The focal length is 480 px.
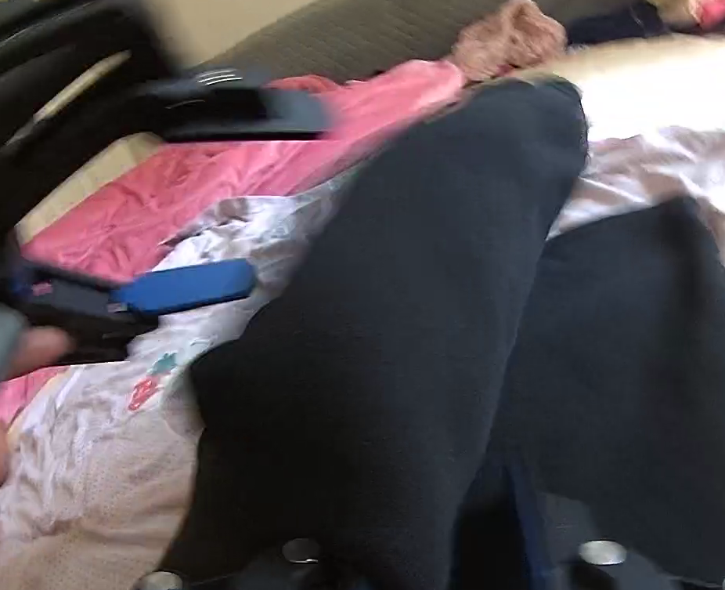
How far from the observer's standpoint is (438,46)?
1805 millimetres

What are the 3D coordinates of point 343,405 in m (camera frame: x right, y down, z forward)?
(-0.004, 0.020, 0.089)

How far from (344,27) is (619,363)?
2.156 m

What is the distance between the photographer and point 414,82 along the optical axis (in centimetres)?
106.8

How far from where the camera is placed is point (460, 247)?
122 mm

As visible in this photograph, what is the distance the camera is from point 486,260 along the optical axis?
123 mm

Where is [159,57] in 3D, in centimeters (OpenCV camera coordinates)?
(-4.8, -5.4, 9.3)

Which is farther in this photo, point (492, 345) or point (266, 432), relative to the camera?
point (492, 345)

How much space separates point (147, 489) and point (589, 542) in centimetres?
26.3

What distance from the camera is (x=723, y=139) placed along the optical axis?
292 millimetres

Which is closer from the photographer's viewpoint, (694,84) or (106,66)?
(106,66)

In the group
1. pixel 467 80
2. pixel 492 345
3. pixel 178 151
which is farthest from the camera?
pixel 467 80

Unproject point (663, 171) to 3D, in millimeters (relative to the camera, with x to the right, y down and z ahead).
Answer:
(214, -96, 294)

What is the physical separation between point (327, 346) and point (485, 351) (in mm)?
40

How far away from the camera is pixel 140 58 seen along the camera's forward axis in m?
0.091

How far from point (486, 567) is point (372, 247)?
0.297 feet

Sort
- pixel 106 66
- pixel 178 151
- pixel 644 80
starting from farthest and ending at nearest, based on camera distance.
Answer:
pixel 178 151
pixel 644 80
pixel 106 66

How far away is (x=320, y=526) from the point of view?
3.26 inches

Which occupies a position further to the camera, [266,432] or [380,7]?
[380,7]

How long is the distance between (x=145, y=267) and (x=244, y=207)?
0.223 m

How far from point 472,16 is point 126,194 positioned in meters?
1.470

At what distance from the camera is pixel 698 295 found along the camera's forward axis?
0.147 meters

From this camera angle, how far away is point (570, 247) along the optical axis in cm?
22.1
